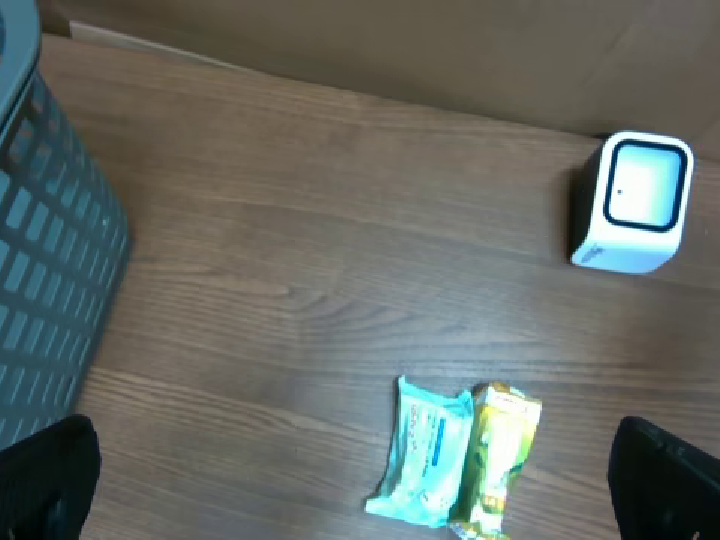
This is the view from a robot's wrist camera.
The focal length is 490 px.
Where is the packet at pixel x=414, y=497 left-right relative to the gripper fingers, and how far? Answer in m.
Estimate: 0.061 m right.
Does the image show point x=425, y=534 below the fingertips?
Yes.
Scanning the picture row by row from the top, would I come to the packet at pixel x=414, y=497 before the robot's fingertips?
No.
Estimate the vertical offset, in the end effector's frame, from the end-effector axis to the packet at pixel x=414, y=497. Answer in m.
It's 0.296 m down.
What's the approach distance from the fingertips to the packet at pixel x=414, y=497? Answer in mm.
The packet at pixel x=414, y=497 is 228 mm ahead.
